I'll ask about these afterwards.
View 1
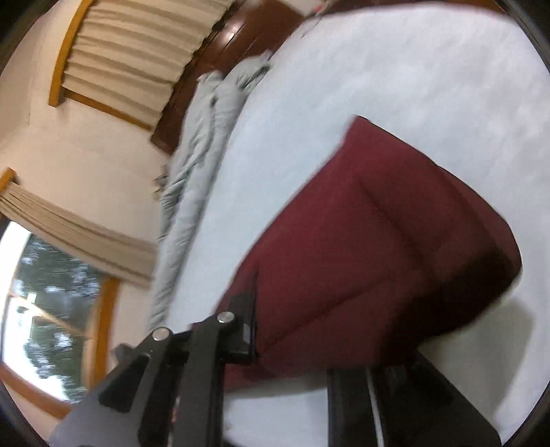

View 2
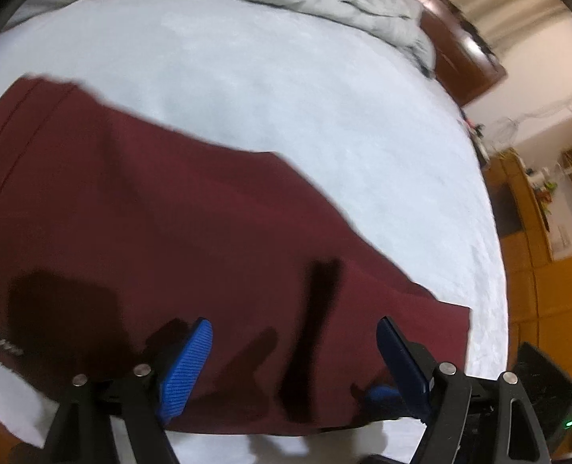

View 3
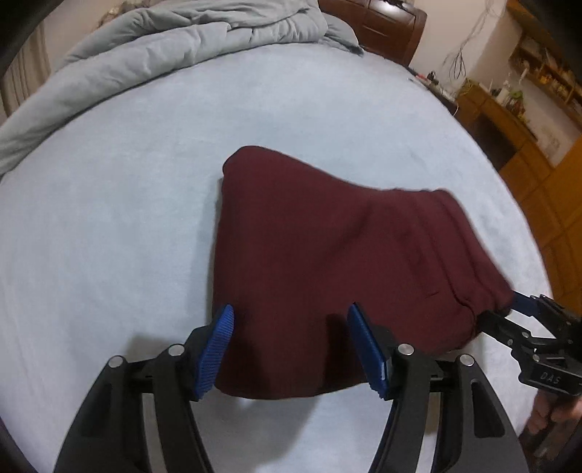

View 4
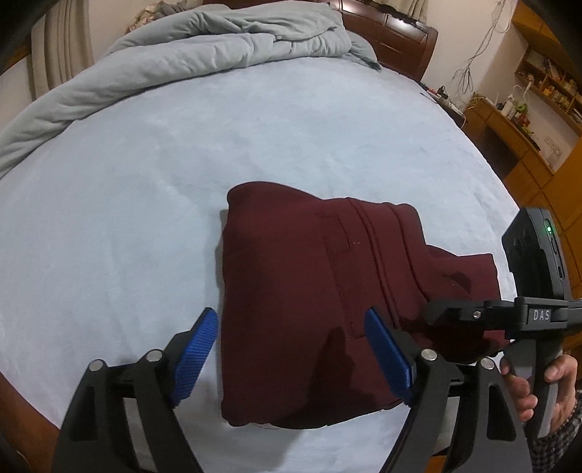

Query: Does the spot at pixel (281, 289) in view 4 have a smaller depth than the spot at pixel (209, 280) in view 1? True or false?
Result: true
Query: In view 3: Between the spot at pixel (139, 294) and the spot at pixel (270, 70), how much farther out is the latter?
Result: 1.0 ft
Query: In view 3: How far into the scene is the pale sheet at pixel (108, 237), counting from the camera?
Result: 0.6 ft
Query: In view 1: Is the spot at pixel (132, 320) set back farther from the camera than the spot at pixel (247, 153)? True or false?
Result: true
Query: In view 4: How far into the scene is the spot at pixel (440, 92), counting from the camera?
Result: 4.5 ft
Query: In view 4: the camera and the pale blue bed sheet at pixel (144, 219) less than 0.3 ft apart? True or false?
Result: false
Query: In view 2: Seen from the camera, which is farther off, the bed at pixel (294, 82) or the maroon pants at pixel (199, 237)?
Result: the bed
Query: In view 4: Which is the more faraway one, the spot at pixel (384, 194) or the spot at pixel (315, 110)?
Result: the spot at pixel (315, 110)
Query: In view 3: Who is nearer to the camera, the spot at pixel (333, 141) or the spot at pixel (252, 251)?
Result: the spot at pixel (252, 251)
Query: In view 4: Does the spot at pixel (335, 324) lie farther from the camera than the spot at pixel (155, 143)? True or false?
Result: false
